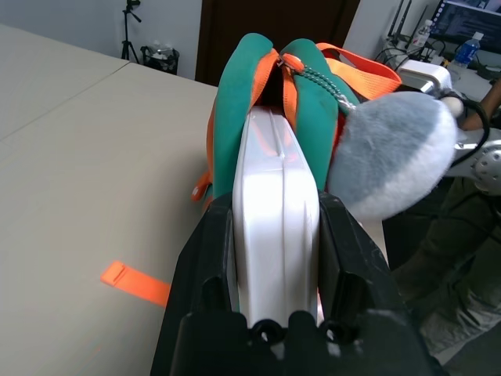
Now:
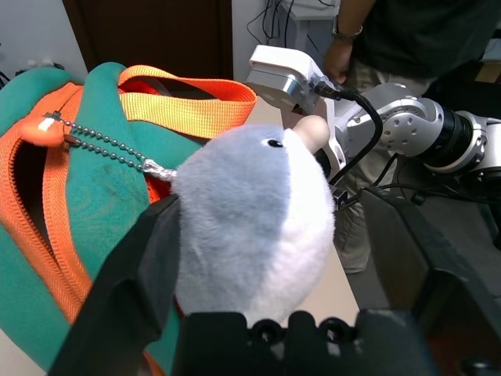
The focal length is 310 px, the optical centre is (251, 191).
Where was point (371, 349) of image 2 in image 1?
on the gripper
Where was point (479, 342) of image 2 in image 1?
on the gripper
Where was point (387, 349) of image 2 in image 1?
on the gripper
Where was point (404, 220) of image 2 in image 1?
on the gripper
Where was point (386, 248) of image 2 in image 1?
on the gripper
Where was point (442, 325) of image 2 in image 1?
on the gripper
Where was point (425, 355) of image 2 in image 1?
on the gripper
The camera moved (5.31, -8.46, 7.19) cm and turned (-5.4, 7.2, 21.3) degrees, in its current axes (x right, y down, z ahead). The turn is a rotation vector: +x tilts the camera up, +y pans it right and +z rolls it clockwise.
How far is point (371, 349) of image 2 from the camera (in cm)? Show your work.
Match in image 1: it moves with the camera, so can't triangulate
Depth ≈ 6.0 cm
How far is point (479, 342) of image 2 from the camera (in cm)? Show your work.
Match in image 1: it moves with the camera, so can't triangulate
Depth ≈ 6.4 cm
